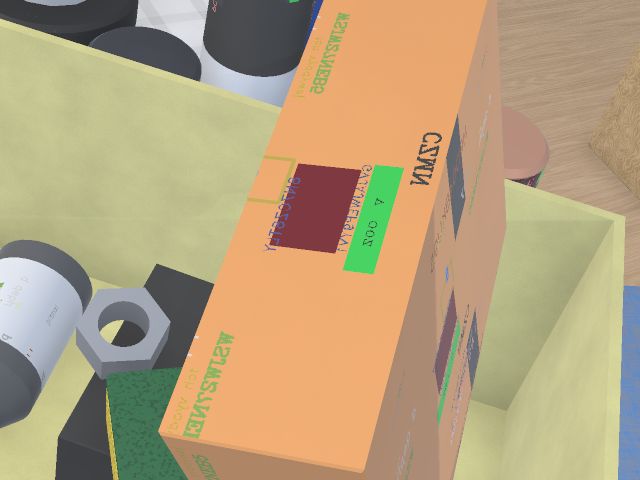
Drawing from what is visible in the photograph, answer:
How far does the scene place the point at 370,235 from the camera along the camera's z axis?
33.4 cm

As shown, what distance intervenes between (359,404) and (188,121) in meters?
0.298

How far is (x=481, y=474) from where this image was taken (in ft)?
2.049

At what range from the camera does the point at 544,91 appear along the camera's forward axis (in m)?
2.206

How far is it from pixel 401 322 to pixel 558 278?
11.29 inches

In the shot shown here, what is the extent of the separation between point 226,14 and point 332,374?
1.634ft

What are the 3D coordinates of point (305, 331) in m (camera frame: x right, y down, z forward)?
(-0.004, 0.027, 0.317)

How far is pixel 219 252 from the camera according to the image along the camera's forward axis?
62.6 cm

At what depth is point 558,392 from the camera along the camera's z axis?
1.797ft

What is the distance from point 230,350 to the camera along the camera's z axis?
318 mm

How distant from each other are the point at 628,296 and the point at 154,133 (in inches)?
14.67

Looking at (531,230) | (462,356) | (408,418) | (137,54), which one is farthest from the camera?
(137,54)

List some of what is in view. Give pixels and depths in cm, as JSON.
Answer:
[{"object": "nut", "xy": [130, 311], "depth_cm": 52.5}]

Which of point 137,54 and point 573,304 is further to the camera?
point 137,54

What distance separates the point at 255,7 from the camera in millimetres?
745

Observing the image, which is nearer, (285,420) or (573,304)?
(285,420)

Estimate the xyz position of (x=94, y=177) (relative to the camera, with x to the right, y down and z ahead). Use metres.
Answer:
(-0.128, -0.035, 0.609)

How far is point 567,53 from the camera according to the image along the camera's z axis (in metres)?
2.327
